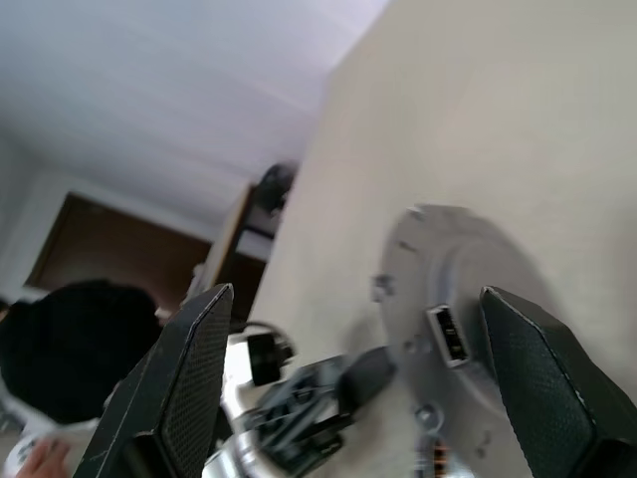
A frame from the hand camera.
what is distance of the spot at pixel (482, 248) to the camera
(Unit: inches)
About 4.5 inches from the camera.

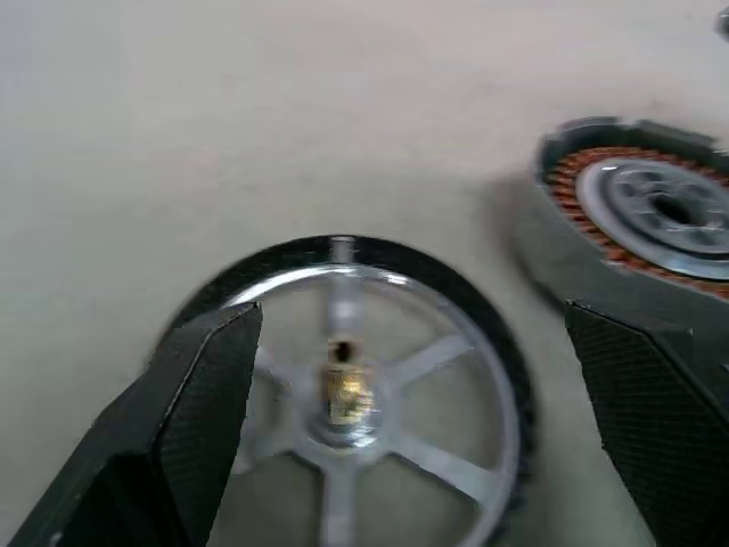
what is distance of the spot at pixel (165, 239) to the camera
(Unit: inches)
About 5.9 inches from the camera.

